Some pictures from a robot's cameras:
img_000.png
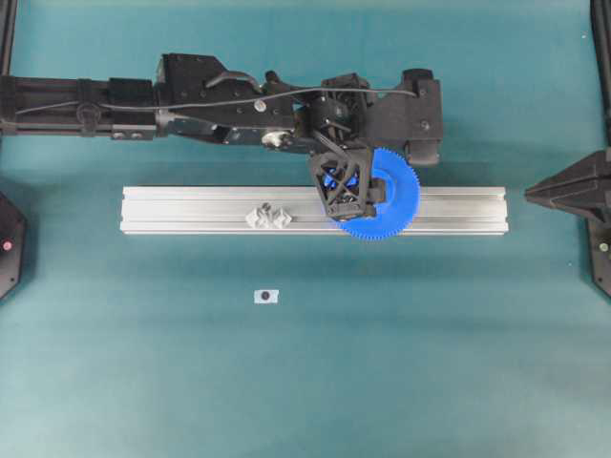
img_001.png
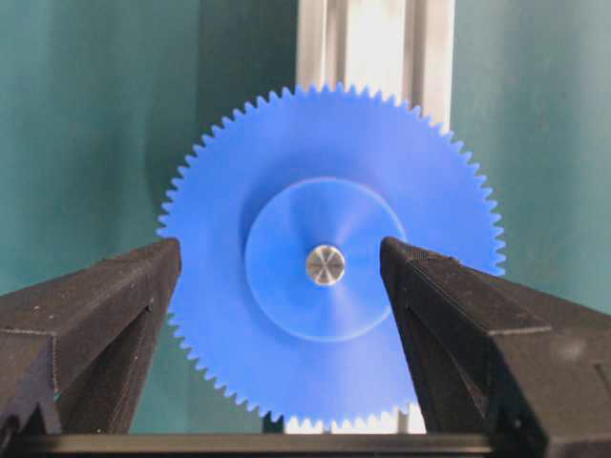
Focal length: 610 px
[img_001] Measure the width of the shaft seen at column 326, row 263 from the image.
approximately 12 mm
